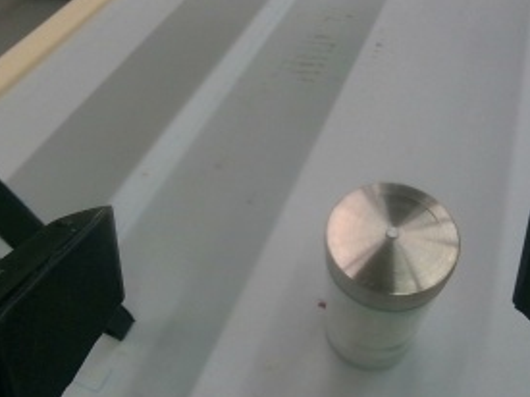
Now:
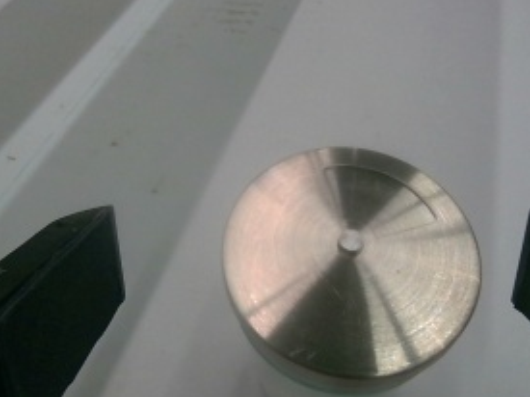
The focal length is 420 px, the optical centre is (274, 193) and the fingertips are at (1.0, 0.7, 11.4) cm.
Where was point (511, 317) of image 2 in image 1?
[512, 316]
